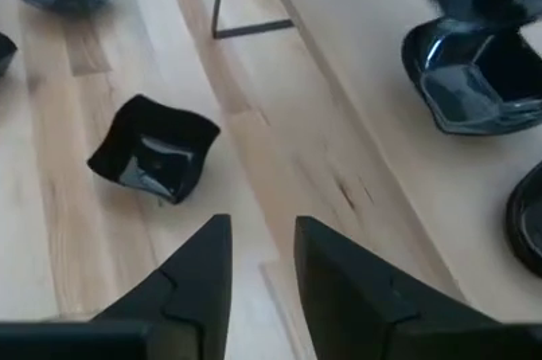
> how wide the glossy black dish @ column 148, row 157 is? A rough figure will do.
around 8 cm
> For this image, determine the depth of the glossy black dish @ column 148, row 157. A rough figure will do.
around 39 cm
